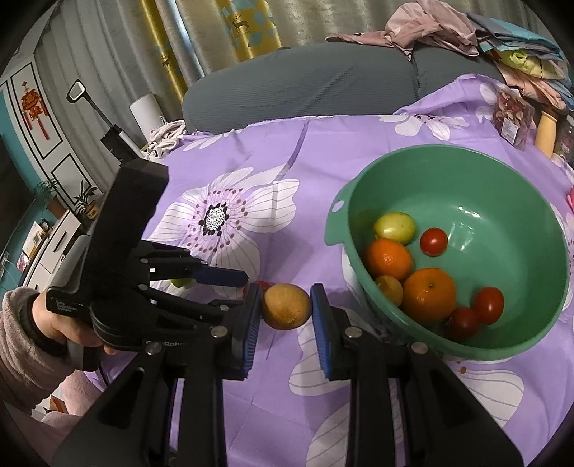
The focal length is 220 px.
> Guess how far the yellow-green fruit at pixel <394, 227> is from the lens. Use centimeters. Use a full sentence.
The camera is separated from the yellow-green fruit at pixel <394, 227> by 18 cm.
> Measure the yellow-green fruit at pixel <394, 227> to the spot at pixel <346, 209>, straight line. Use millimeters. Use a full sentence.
The Euclidean distance from the yellow-green fruit at pixel <394, 227> to the spot at pixel <346, 209> measures 67 mm.
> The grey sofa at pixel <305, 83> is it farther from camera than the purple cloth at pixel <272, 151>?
yes
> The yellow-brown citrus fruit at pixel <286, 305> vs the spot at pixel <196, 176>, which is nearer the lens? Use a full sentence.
In the depth comparison of the yellow-brown citrus fruit at pixel <286, 305> and the spot at pixel <196, 176>, the closer one is the yellow-brown citrus fruit at pixel <286, 305>.
